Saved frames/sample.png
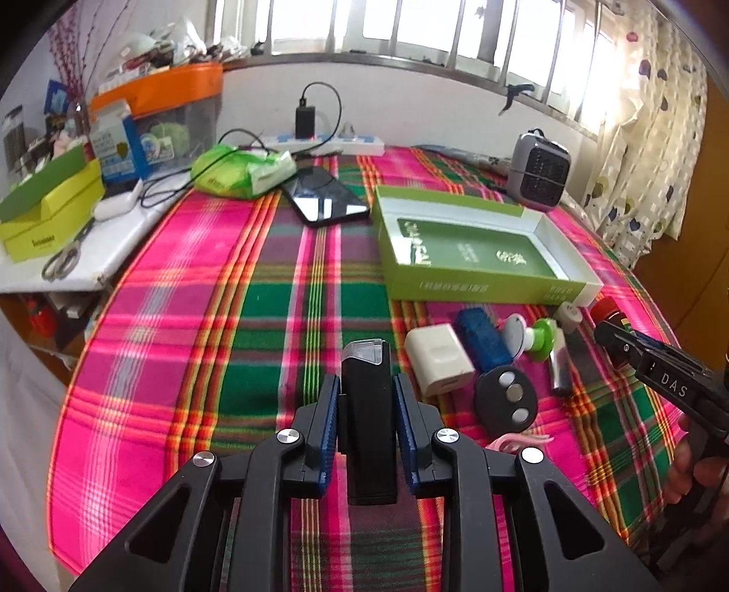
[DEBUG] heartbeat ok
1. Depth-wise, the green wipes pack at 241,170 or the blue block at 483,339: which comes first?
the blue block
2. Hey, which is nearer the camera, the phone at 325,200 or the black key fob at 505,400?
the black key fob
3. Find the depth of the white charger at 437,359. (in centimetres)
15.8 cm
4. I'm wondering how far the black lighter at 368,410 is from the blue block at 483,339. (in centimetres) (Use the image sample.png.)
11.6 cm
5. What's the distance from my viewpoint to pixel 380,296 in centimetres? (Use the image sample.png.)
21.6 cm
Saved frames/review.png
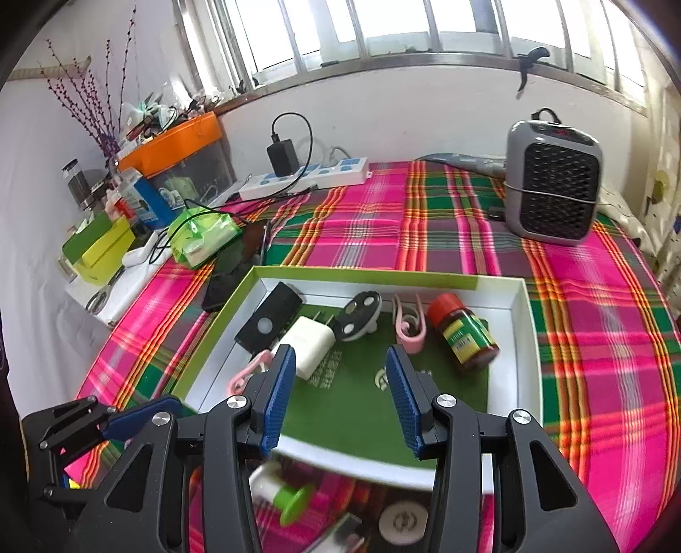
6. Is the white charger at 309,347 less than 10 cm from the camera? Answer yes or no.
no
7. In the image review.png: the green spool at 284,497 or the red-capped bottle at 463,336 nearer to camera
the green spool
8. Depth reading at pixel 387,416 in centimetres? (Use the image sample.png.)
9.7 cm
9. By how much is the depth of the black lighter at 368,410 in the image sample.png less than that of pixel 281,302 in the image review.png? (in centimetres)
11.9 cm
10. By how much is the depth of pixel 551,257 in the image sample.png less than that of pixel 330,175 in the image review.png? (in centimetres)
11.4 cm
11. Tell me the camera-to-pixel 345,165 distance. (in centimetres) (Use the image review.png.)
42.7 cm
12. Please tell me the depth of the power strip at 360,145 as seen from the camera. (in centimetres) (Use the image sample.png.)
45.8 cm
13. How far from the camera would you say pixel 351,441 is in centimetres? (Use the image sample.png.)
9.3 cm
